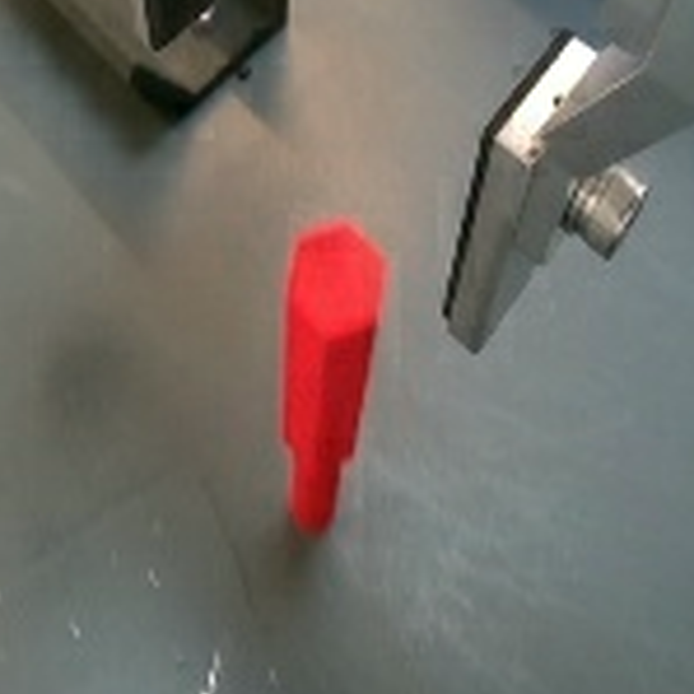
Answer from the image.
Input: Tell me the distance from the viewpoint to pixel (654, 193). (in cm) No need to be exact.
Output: 30 cm
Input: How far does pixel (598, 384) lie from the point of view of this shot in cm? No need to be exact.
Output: 27 cm
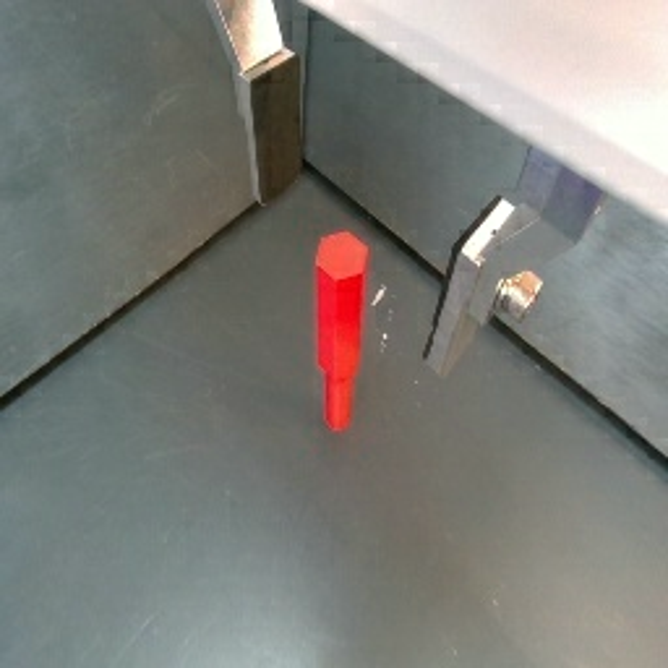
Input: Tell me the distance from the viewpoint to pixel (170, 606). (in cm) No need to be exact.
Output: 20 cm
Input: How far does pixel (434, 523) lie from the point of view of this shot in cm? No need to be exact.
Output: 22 cm
